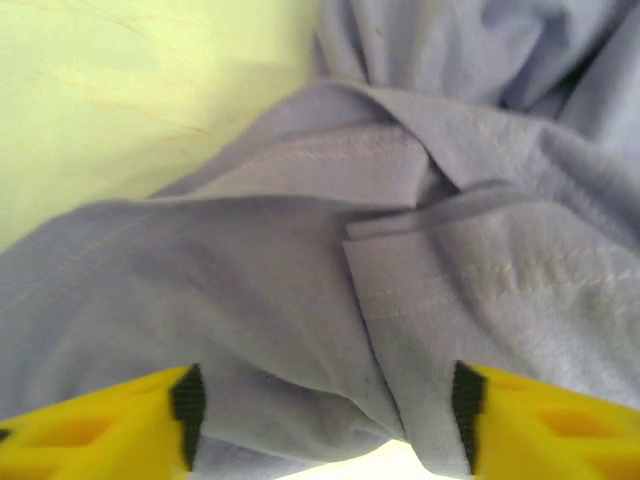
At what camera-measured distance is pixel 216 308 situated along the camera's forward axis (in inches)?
4.82

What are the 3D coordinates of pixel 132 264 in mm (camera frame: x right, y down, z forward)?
(-59, 8, 123)

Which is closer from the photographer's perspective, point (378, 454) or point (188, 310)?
point (188, 310)

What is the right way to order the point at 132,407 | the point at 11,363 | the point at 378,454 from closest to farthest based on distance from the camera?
the point at 132,407
the point at 11,363
the point at 378,454

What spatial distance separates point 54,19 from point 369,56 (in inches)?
4.56

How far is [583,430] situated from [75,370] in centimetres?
13.3

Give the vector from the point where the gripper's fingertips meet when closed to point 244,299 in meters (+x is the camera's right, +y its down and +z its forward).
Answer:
(-0.025, -0.016, 0.029)

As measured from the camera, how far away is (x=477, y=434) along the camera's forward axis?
89mm

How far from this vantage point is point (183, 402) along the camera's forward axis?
9.0cm

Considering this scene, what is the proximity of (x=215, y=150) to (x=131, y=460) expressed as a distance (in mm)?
106

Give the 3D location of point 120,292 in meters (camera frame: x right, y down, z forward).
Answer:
(-0.062, 0.017, 0.122)

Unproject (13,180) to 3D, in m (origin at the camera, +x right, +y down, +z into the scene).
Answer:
(-0.105, -0.020, 0.133)

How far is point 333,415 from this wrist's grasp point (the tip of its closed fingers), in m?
0.033

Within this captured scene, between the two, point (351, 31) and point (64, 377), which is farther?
point (351, 31)

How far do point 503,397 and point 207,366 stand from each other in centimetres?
8.5

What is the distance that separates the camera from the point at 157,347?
121 mm

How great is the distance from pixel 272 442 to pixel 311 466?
0.028 metres

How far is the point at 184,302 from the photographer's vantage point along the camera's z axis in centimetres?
12.2

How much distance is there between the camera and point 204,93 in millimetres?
148

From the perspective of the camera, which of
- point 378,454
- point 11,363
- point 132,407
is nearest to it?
point 132,407

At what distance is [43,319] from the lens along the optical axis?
0.120 metres

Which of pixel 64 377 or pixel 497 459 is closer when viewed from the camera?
pixel 497 459

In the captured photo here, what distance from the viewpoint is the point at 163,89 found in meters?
0.145

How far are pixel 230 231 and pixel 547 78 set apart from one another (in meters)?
0.140

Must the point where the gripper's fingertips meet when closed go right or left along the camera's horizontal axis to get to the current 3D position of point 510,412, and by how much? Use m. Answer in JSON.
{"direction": "right", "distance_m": 0.034}

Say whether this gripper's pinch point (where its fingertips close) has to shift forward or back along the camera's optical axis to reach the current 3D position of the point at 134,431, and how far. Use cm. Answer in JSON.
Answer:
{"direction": "back", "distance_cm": 2.4}

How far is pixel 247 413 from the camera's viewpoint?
0.118 meters
